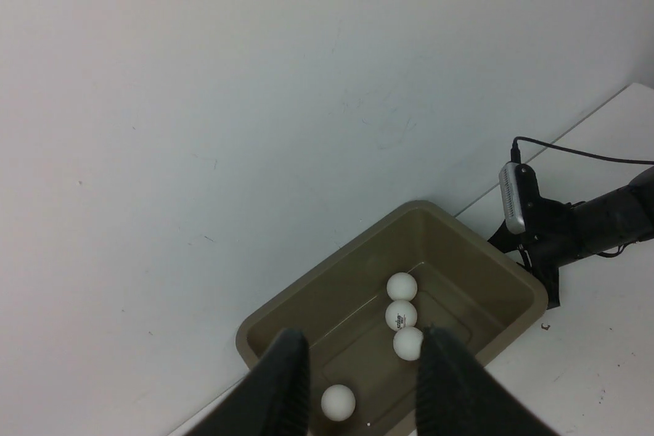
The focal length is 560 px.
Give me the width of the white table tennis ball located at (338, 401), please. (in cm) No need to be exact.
about 4 centimeters
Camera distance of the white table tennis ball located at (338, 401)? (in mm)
about 619 millimeters
